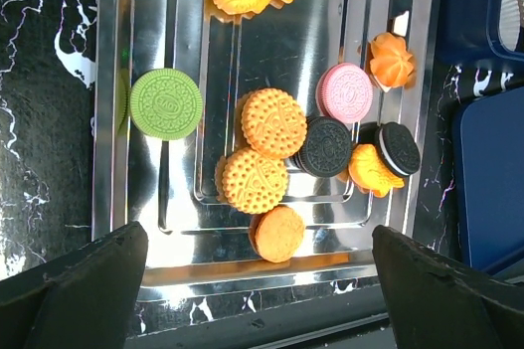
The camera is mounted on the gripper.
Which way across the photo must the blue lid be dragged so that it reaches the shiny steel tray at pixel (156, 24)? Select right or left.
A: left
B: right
A
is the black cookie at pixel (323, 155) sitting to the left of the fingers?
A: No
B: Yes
A
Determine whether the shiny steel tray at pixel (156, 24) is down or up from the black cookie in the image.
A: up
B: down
A
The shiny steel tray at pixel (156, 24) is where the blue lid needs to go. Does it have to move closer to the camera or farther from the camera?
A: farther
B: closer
B
